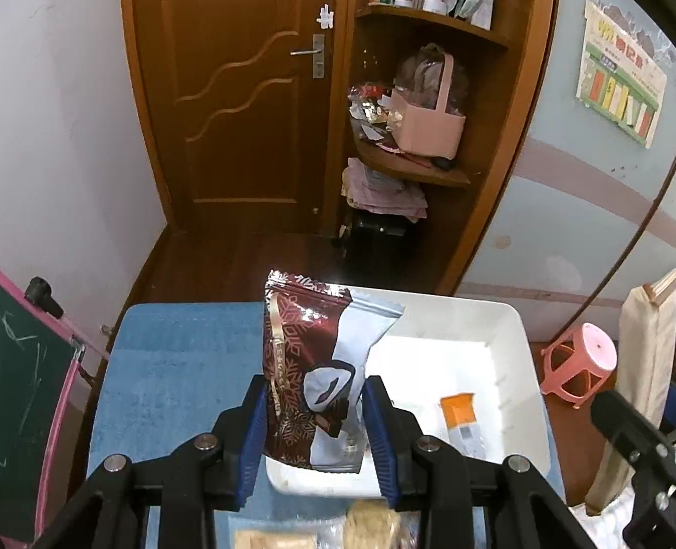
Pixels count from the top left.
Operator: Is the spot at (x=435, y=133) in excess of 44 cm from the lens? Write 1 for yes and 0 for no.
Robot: 1
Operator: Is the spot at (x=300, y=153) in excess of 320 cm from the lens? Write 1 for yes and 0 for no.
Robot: 0
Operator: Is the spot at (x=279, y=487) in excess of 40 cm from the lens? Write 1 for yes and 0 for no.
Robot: 0
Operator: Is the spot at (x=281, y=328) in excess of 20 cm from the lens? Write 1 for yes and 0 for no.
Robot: 0
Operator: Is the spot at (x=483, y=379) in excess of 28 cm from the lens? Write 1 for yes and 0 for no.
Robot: 1
